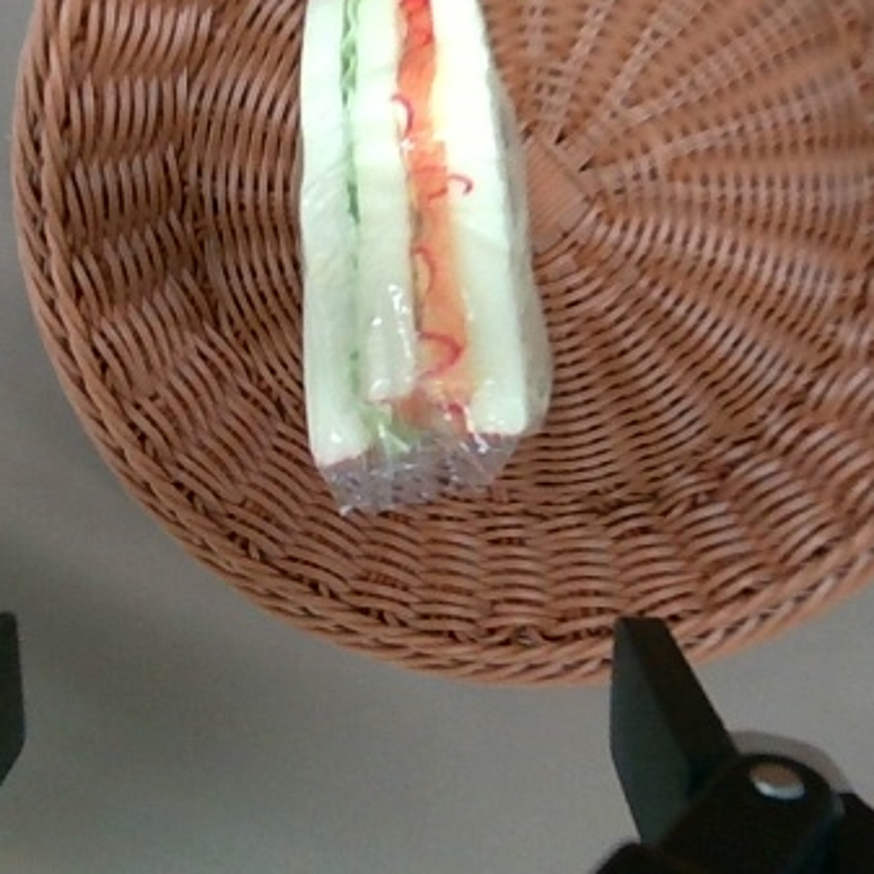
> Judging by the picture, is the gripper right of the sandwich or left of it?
left
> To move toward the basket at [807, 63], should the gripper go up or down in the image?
up
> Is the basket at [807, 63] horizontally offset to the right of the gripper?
yes
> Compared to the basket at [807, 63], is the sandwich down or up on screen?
down
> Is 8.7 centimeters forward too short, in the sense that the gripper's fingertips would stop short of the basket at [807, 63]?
yes
